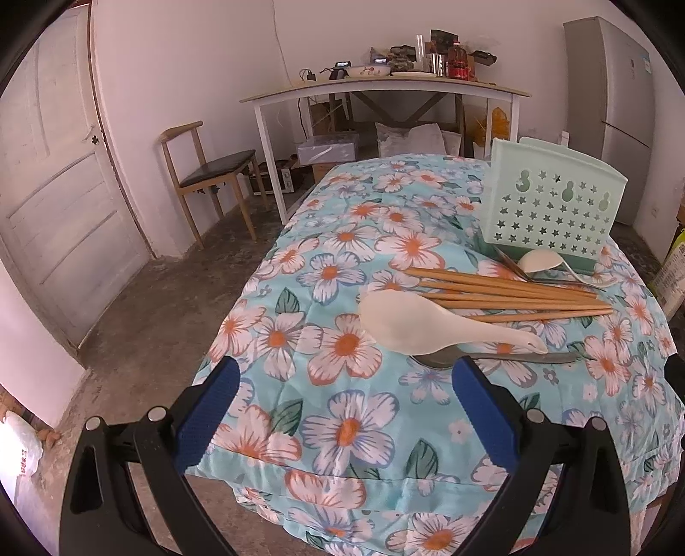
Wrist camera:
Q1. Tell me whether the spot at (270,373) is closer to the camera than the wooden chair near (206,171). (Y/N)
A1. Y

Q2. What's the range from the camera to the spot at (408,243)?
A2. 27.1 cm

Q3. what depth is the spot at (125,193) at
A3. 104.3 cm

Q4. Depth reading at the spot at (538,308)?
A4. 20.2 cm

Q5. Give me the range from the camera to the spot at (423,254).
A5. 26.7 cm

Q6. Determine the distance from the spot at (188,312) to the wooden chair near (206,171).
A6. 72.2 cm

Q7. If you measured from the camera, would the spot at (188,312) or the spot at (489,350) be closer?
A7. the spot at (489,350)

